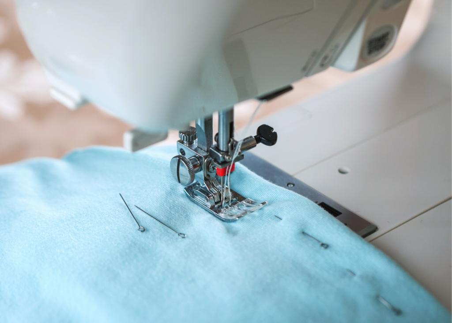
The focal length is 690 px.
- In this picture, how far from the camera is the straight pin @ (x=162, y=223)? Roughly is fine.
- about 257 millimetres
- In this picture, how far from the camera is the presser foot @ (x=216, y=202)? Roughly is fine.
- about 264 millimetres
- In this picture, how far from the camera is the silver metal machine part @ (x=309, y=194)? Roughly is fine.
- about 286 millimetres
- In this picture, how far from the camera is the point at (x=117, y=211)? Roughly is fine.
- about 264 millimetres
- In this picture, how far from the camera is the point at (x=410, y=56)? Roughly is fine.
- about 374 millimetres
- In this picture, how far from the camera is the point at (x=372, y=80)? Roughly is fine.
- about 373 millimetres
